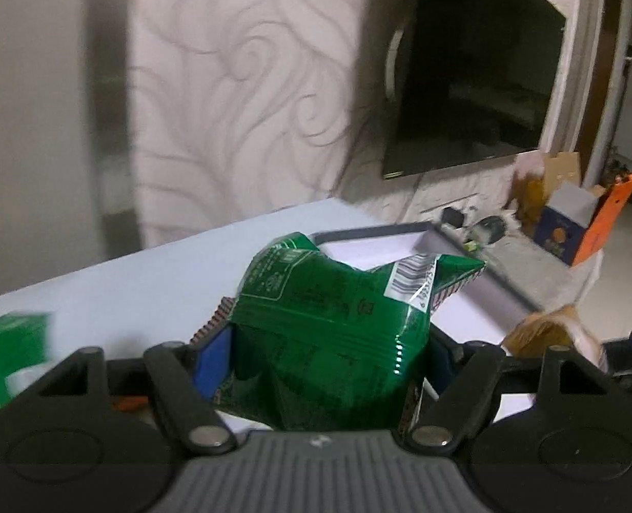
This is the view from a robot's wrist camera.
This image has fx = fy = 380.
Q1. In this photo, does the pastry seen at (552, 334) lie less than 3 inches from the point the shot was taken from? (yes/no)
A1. no

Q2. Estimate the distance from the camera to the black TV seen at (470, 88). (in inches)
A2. About 28.9 inches from the camera.

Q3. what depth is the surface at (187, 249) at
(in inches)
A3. Looks like 16.6 inches.

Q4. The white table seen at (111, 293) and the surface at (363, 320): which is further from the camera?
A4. The white table seen at (111, 293) is the more distant one.

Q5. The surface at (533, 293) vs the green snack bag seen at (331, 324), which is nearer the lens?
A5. The green snack bag seen at (331, 324) sits closer.

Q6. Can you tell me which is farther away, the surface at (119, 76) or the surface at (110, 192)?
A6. The surface at (110, 192) is the farther one.

